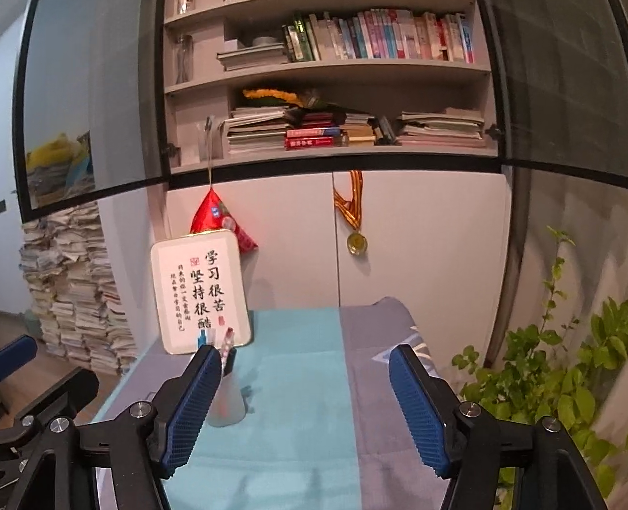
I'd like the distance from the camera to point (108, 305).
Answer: 1.069 meters
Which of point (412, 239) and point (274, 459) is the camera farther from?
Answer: Point (412, 239)
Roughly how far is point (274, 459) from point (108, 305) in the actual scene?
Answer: 1.113 meters
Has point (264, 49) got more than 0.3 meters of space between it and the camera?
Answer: Yep
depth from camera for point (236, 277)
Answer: 0.606 meters
